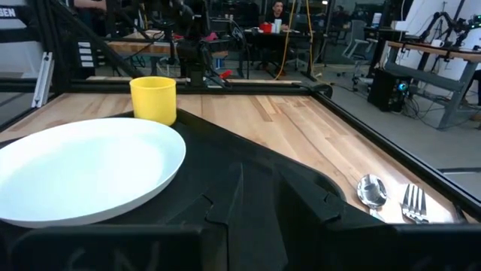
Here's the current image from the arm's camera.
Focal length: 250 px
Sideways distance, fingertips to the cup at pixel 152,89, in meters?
Probably 0.173 meters to the left.
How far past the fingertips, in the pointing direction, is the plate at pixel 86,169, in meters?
The plate at pixel 86,169: 0.225 meters.
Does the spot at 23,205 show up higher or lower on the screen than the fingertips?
In the photo, the spot at 23,205 appears lower than the fingertips.
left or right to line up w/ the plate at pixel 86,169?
It's left for the plate at pixel 86,169.
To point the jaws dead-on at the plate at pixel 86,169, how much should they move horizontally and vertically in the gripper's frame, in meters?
It's 0.240 meters to the left and 0.121 meters down.
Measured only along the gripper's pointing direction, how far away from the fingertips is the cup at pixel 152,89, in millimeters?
That'd be 361 millimeters.
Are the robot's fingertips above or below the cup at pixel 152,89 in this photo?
In the photo, the robot's fingertips are below the cup at pixel 152,89.
